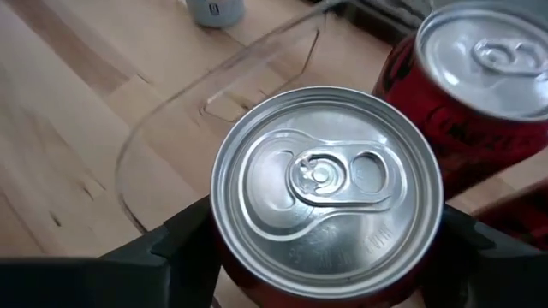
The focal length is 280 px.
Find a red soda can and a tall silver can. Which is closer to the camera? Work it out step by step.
Red soda can: at (463, 80), depth ≈ 9.1 cm
Tall silver can: at (214, 13), depth ≈ 26.4 cm
Depths: 9.1 < 26.4
Answer: red soda can
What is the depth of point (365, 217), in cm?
6.0
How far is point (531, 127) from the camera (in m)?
0.086
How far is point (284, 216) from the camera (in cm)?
6.1
